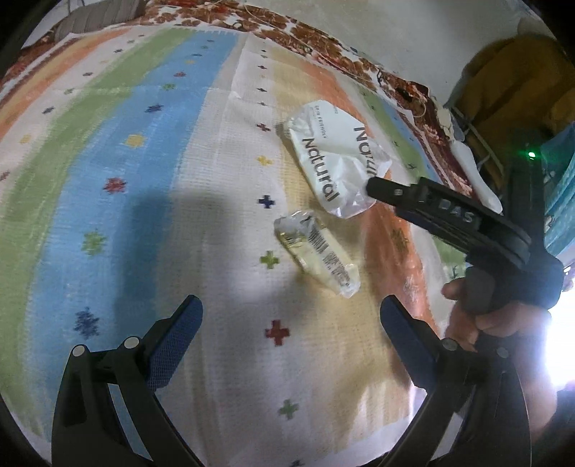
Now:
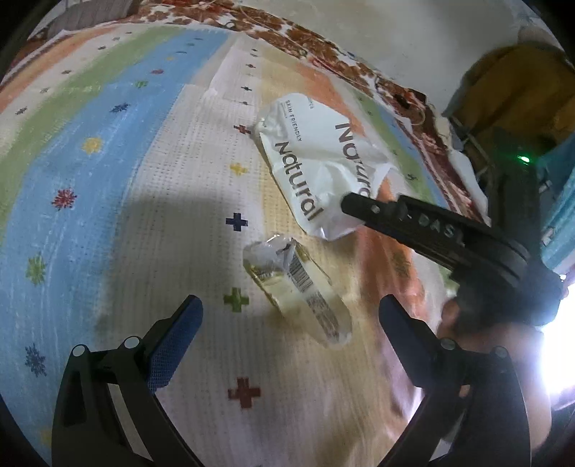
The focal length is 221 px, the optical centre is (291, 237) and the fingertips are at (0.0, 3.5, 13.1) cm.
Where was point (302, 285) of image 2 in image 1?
[320, 248]
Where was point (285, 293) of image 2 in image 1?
[307, 254]
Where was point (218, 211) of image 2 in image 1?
[251, 193]
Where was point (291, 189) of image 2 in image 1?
[315, 176]
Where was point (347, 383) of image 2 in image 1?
[357, 332]
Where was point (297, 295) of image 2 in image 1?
[316, 255]
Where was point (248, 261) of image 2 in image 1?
[278, 230]
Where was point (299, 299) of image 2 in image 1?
[318, 259]
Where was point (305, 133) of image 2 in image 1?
[330, 132]
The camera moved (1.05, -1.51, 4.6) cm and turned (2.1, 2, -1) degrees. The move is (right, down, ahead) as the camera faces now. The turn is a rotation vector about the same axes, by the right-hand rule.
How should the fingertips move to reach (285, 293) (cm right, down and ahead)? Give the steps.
Match in image 1: (307, 254)
Lens distortion: small
Corrected for the turn = (307, 254) rotated by (-2.1, -2, 1) degrees = (299, 262)
Shift in y = 262 - 293 = -31 px
Pixels from centre = 262 - 237 = 25 px
Depth = (focal length · move down - pixels from centre · move ahead) / shift = (221 · (-1.51) - 25 · 4.6) / (-31) = (-333.71 - 115) / (-31) = -448.71 / (-31) = 14.5 cm
Right of the camera = (x - centre x) · depth / focal length = (285 - 291) · 14.5 / 221 = -0.4 cm
Down from the camera = (y - centre y) · depth / focal length = (293 - 237) · 14.5 / 221 = 3.7 cm
Offset = (right, down, depth) - fingertips = (-0.4, 3.7, 14.5) - (0.0, 3.5, 13.1) = (-0.4, 0.2, 1.4) cm
Between the fingers? maybe
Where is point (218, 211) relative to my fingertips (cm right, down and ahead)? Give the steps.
Match in image 1: (251, 193)
Lens distortion: too large to triangulate
Depth by eye ≈ 15.8 cm
Right of the camera ≈ -5.4 cm
Down from the camera ≈ -1.9 cm
Offset = (right, down, depth) - fingertips = (-5.4, -1.9, 15.8) - (0.0, 3.5, 13.1) = (-5.4, -5.4, 2.7) cm
Between the fingers? no
